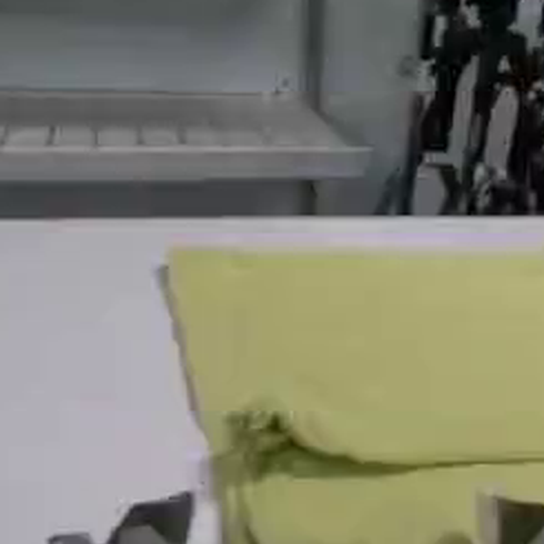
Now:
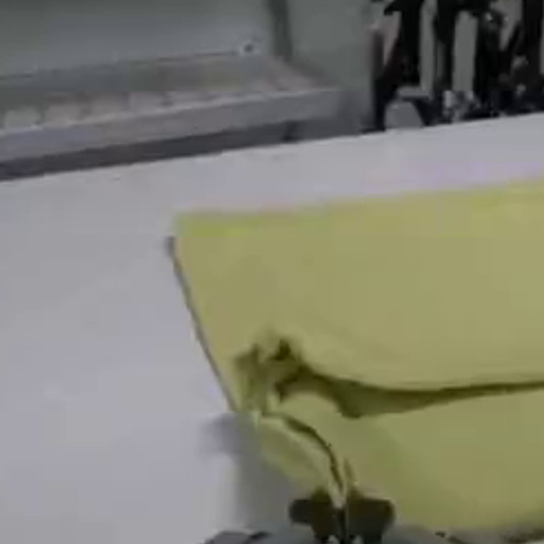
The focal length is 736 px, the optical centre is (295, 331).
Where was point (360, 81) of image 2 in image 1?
[393, 141]
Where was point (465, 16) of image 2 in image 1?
[507, 91]
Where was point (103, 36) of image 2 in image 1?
[127, 61]
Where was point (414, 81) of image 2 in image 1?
[442, 147]
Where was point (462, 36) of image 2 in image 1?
[502, 110]
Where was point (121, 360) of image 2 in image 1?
[89, 508]
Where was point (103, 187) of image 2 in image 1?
[102, 243]
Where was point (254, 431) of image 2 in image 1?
out of view
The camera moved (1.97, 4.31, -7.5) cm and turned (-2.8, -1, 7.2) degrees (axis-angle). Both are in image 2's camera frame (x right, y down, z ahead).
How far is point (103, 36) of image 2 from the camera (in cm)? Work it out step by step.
In image 1: (127, 61)
Lens distortion: small
With the camera's turn undone = (127, 61) rotated by (2.8, 1, -7.2) degrees = (102, 44)
Parallax in y = 44 - 36 = 8 px, too small to triangulate
Depth by eye ≈ 127.6 cm
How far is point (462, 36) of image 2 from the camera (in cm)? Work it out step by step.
In image 1: (502, 110)
Lens distortion: small
With the camera's turn undone = (502, 110) rotated by (2.8, 1, -7.2) degrees = (487, 43)
Parallax in x = 487 - 462 = 25 px
Pixels from centre = 487 - 295 = 192 px
Depth = (focal length × move right - pixels from centre × move ahead) / parallax = (736 × 1.97 - 192 × (-7.5)) / 25 = (1449.92 - (-1440)) / 25 = 2889.92 / 25 = 115.6 cm
